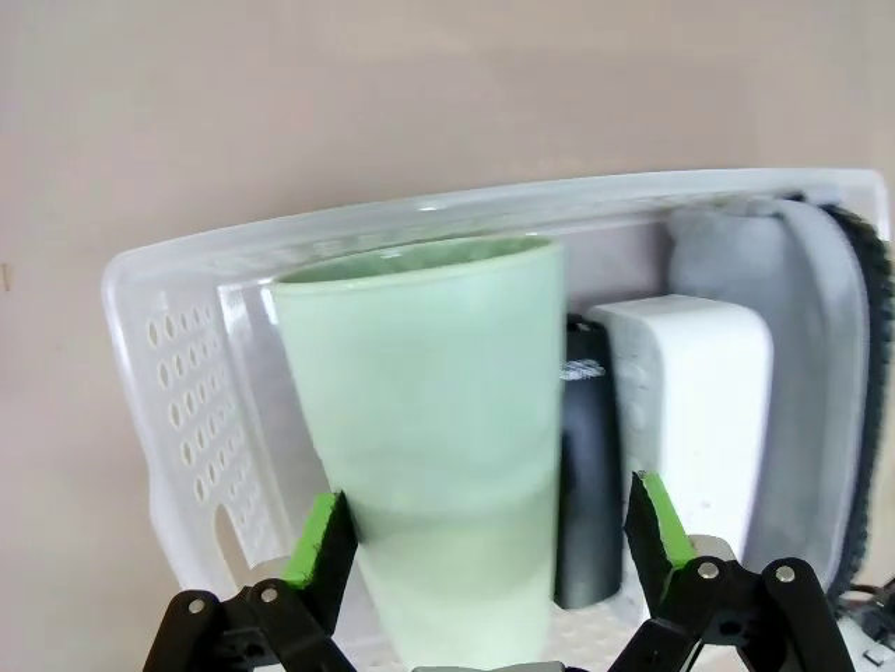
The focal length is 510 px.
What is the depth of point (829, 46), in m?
0.22
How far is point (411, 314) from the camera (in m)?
0.10
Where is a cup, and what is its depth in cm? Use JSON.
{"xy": [424, 346], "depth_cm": 10.6}
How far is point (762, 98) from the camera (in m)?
0.22
